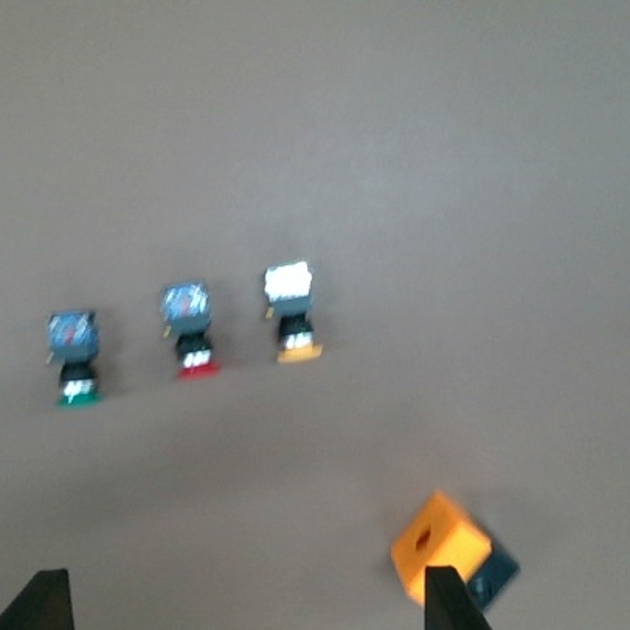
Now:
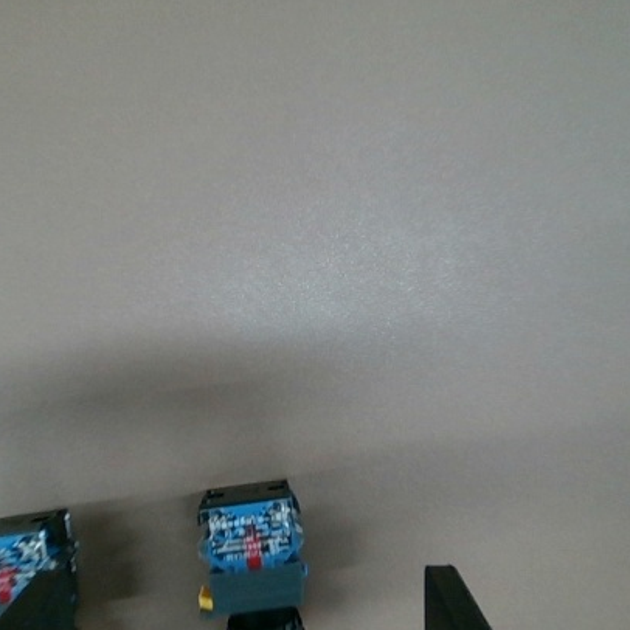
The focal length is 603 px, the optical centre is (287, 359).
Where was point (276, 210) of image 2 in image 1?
[297, 134]
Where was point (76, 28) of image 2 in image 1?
[200, 51]
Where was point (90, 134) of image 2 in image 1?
[210, 102]
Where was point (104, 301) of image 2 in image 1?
[220, 181]
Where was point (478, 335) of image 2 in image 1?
[394, 190]
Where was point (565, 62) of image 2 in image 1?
[433, 54]
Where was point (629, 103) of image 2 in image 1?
[464, 72]
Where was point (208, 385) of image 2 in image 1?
[269, 219]
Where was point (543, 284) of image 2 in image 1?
[425, 164]
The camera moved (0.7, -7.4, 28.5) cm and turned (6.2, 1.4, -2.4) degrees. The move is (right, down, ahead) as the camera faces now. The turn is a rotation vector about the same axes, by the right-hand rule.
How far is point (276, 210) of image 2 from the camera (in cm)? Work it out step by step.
Match in image 1: (297, 134)
Lens distortion: small
Without the rotation = (297, 134) rotated by (-6.2, -1.4, 2.4) degrees = (290, 206)
Shift in x = 290 - 276 = 14 px
Pixels from centre = 290 - 287 = 3 px
Depth = (focal length * move right - pixels from centre * move ahead) / shift = (603 * 0.7 - 3 * 28.5) / 14 = (422.1 - 85.5) / 14 = 336.6 / 14 = 24.0 cm
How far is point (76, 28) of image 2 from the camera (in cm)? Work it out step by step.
Match in image 1: (200, 51)
Lens distortion: small
Without the rotation = (200, 51) rotated by (-6.2, -1.4, 2.4) degrees = (200, 125)
Shift in x = 200 - 76 = 124 px
Pixels from centre = 200 - 287 = -87 px
Depth = (focal length * move right - pixels from centre * move ahead) / shift = (603 * 0.7 - (-87) * 28.5) / 124 = (422.1 - (-2479.5)) / 124 = 2901.6 / 124 = 23.4 cm
